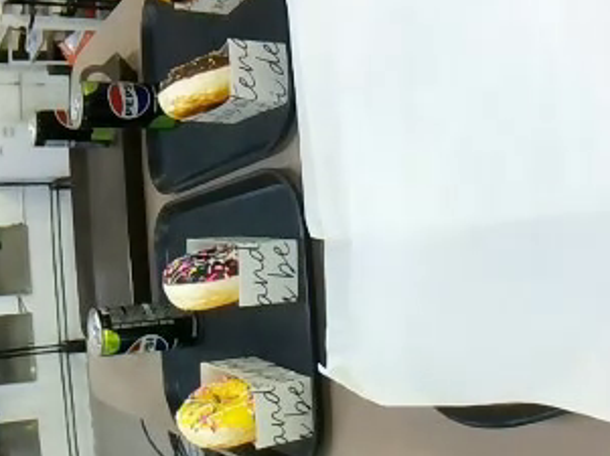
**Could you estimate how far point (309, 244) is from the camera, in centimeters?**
Around 56.5 centimeters

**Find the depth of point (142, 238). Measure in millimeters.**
Around 864 millimeters

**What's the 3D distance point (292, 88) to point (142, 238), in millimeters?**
Around 357 millimeters

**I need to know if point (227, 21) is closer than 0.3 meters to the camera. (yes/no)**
No

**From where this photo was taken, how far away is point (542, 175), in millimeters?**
Around 357 millimeters

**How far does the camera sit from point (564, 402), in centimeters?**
Around 33.2 centimeters

